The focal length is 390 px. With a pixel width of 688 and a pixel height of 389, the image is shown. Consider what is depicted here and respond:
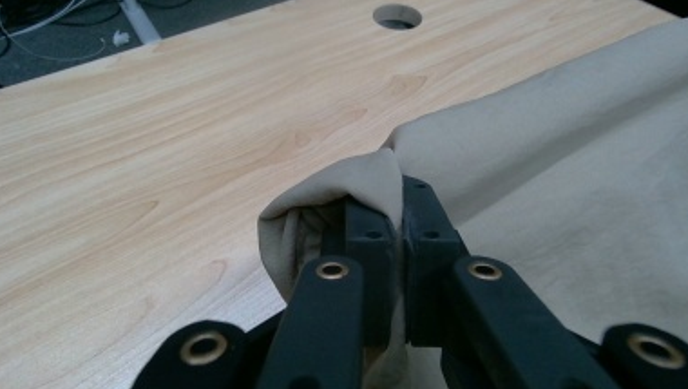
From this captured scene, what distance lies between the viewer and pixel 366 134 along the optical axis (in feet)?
0.954

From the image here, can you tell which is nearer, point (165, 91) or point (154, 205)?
point (154, 205)

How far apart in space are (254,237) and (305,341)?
0.187 m

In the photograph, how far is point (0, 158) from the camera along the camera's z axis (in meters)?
0.269

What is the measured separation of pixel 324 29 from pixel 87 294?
0.959 ft

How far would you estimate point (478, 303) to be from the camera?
0.064m

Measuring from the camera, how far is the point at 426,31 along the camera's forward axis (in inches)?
14.83

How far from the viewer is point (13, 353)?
194 mm

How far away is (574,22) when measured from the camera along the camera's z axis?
0.394 meters

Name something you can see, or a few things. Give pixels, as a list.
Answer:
- cloth (587, 178)

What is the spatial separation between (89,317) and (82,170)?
108mm

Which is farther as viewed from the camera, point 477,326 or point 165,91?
point 165,91

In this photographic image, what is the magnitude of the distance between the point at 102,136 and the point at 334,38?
21.2cm

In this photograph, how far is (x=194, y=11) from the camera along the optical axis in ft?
5.180

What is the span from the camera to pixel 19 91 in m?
0.312

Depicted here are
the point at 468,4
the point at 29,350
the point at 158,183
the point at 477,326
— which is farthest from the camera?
the point at 468,4

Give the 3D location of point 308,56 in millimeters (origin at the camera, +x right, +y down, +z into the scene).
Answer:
(-31, -122, 347)

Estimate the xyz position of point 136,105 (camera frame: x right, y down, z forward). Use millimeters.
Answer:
(-162, -69, 304)
